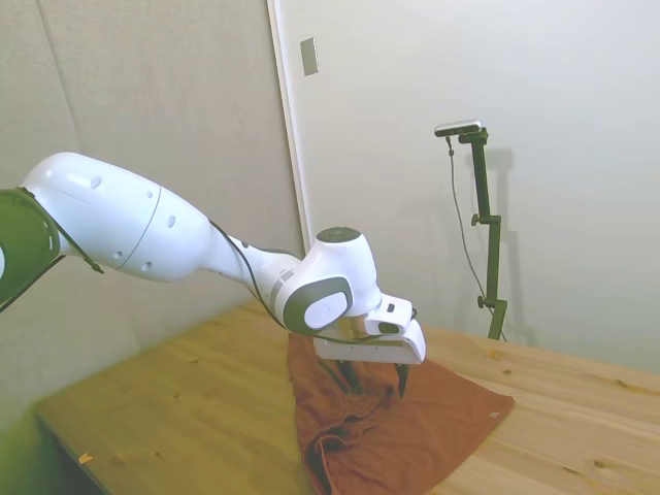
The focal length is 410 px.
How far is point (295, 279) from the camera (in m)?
0.592
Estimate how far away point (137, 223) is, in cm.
42.8
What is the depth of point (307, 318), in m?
0.580
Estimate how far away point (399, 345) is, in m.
0.681
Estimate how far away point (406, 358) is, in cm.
68.8
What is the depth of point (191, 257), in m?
0.475
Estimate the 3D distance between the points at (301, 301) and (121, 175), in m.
0.276
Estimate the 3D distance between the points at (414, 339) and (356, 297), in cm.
12.1
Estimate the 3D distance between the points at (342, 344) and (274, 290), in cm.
18.9
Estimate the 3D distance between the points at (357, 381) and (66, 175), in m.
0.587
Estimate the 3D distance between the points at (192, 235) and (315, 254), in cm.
19.7
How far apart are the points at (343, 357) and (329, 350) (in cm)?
2.9
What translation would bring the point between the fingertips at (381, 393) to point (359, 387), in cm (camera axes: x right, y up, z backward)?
-4.1, 1.0, -0.5
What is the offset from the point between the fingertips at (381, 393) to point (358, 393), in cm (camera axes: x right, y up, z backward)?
-4.3, -0.2, -0.6
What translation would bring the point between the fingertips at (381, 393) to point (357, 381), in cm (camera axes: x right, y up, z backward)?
-4.6, 2.5, 0.3
